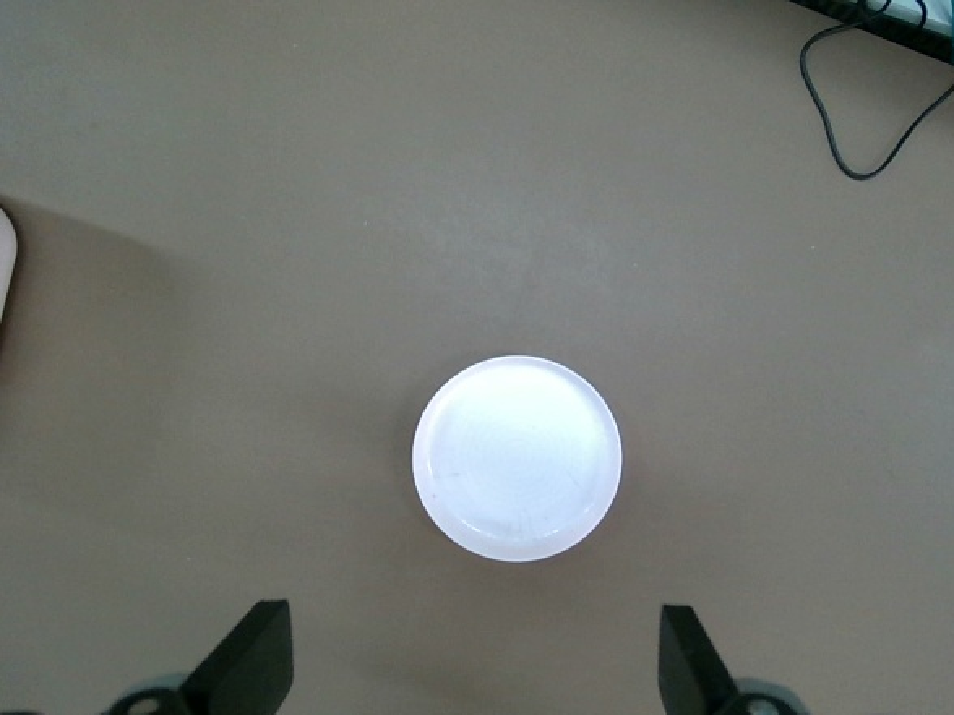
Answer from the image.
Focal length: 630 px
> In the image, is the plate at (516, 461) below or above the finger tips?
above
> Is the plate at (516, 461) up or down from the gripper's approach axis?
down
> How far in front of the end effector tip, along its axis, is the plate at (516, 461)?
0.400 m
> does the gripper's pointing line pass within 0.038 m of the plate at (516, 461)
no
